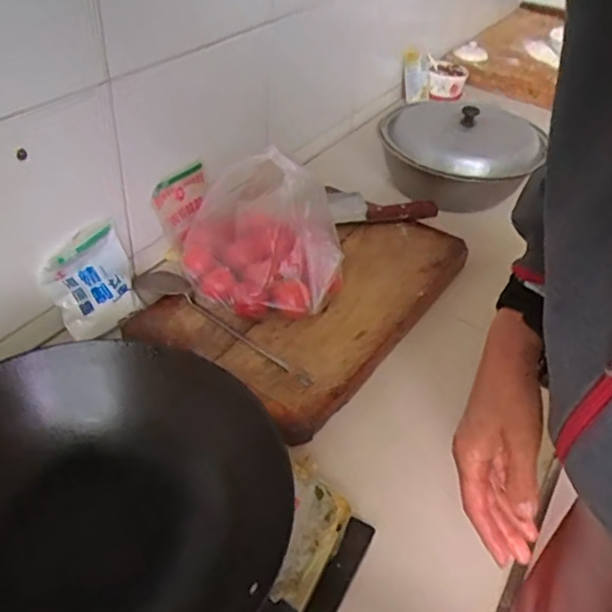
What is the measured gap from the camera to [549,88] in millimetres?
1685

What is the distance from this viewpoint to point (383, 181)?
4.827ft

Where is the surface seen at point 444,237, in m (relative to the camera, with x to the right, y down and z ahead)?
(0.226, -0.111, 0.979)

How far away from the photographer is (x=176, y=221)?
866 mm

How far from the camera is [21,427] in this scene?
522 mm

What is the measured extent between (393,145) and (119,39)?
2.104 feet

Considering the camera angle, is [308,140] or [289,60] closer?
[289,60]

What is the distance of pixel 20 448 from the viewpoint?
516mm

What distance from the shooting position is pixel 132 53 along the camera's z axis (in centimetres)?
63.8

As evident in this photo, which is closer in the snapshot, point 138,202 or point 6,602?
point 6,602

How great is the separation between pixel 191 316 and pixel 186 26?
0.341 metres

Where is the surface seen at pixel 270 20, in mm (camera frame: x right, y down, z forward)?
(-52, -417, 880)

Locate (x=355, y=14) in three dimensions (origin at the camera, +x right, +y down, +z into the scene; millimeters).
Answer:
(99, -581, 1200)

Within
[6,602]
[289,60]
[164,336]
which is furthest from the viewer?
[289,60]

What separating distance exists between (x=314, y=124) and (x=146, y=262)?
0.483 metres

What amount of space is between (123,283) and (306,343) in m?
0.244

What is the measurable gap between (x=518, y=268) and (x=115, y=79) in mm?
475

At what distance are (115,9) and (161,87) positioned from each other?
0.219m

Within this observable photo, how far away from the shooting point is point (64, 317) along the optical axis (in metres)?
0.732

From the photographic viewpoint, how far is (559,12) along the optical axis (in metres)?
2.239

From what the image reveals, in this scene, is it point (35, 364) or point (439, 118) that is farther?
point (439, 118)

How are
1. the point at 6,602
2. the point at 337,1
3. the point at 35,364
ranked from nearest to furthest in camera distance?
1. the point at 6,602
2. the point at 35,364
3. the point at 337,1

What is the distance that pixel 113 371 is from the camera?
546mm
